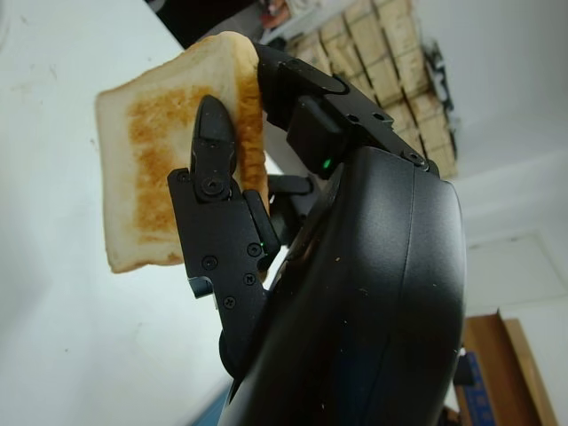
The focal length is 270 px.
Question: How far is the spot at <479, 110> from where the picture was taken? Report lengths in metres. Answer in a sentence.
Answer: The estimated depth of the spot at <479, 110> from the camera is 2.42 m.

Question: What distance separates the spot at <126, 303> from the spot at <410, 104>? Report lengths in metres. Answer in a sentence.
Answer: The spot at <410, 104> lies at a distance from the spot at <126, 303> of about 2.75 m.

Question: For this photo, is the spot at <460, 128> or the spot at <488, 55> closer to the camera? Answer in a sentence.
Answer: Depth-wise, of the spot at <460, 128> and the spot at <488, 55>, the nearer is the spot at <488, 55>.

Question: Quick one: the spot at <484, 295> or the spot at <481, 53>, which is farther out from the camera? Answer in a sentence.
Answer: Between the spot at <481, 53> and the spot at <484, 295>, the object deeper in the scene is the spot at <484, 295>.

Question: What's the camera depth reading for the spot at <126, 303>? Report lengths in metres. Answer in a sentence.
Answer: The distance between the lens and the spot at <126, 303> is 0.22 m.

